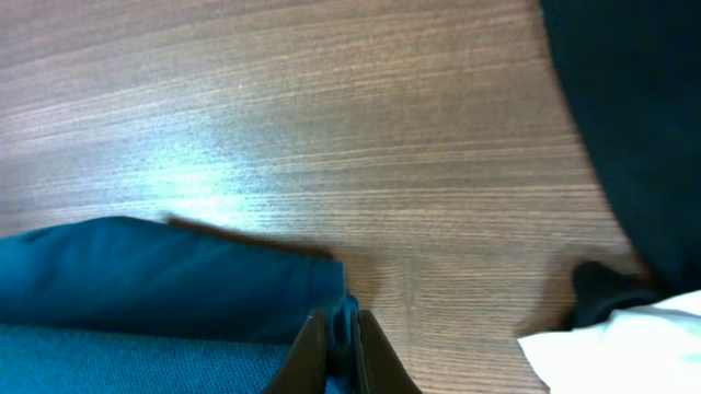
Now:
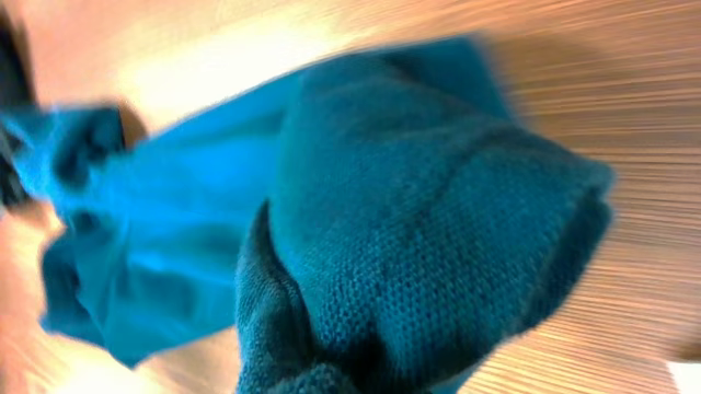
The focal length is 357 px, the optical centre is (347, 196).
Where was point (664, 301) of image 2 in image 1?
[508, 294]
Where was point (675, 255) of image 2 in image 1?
[510, 260]
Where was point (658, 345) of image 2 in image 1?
[508, 327]
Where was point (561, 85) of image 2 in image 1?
[432, 143]
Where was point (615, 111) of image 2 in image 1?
[466, 162]
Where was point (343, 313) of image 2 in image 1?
moved
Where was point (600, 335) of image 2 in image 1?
[473, 327]
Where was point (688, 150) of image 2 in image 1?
[509, 188]
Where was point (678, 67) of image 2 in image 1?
[498, 135]
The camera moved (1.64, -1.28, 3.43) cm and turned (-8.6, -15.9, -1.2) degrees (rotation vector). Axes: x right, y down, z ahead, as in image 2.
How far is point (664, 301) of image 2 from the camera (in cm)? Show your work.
Match in image 1: (508, 294)
Lens distortion: small
Corrected for the turn = (508, 294) rotated by (8.6, 15.9, 1.2) degrees = (638, 256)
Parallax in y = 256 - 301 = -45 px
Pixels from centre = 256 - 196 = 60 px
Depth = (focal length * move down - pixels from centre * move ahead) / parallax = (357 * (-1.28) - 60 * 3.43) / (-45) = (-456.96 - 205.8) / (-45) = -662.76 / (-45) = 14.7 cm
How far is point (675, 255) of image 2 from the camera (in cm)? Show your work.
Match in image 1: (510, 260)
Lens distortion: small
Corrected for the turn = (510, 260) rotated by (8.6, 15.9, 1.2) degrees = (645, 217)
Parallax in y = 217 - 255 = -38 px
Pixels from centre = 217 - 196 = 21 px
Depth = (focal length * move down - pixels from centre * move ahead) / parallax = (357 * (-1.28) - 21 * 3.43) / (-38) = (-456.96 - 72.03) / (-38) = -528.99 / (-38) = 13.9 cm
